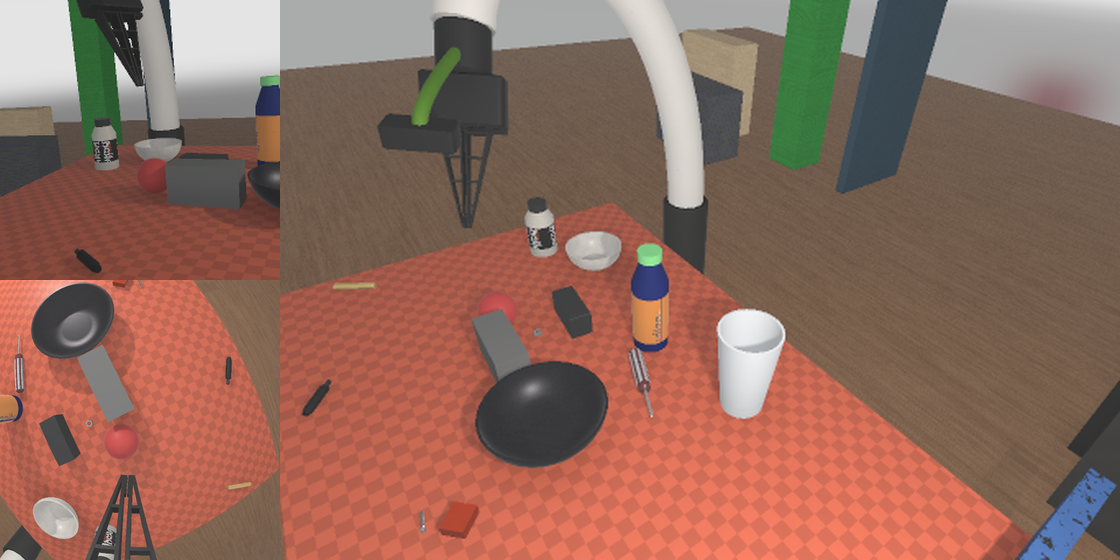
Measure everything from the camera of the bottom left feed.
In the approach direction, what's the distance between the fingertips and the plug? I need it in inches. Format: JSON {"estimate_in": 7.7}
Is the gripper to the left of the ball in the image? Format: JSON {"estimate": false}
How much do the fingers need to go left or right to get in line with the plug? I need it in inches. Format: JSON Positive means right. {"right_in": 6.2}
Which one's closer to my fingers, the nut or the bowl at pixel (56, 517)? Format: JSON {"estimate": "nut"}
